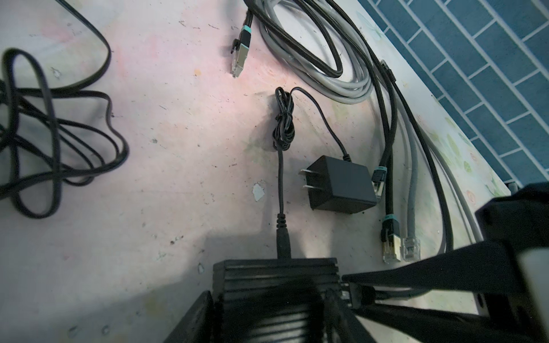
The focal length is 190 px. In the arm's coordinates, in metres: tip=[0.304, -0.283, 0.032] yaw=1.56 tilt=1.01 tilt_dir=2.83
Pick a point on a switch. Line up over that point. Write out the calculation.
Switch: pixel (276, 273)
Going straight down, the gripper lands at: (265, 299)
Gap right in the picture: about 0.002 m
Gap up in the picture: about 0.010 m
Picture right, in the arm's axes = (cos(yaw), sin(yaw)) = (cos(1.56), sin(1.56)) = (0.011, 1.000)
Picture up, in the arm's axes = (-sin(yaw), cos(yaw)) = (-1.000, 0.011)
Move = gap right * picture right + gap up * picture up = 0.002 * (0.011, 1.000) + 0.010 * (-1.000, 0.011) = (-0.010, 0.002) m
New position = tip + move = (0.304, -0.283) + (-0.010, 0.002) = (0.294, -0.281) m
Distance to move = sqrt((-0.010)^2 + 0.002^2) = 0.010 m
Already lined up (within 0.02 m)? 0.010 < 0.02, so yes
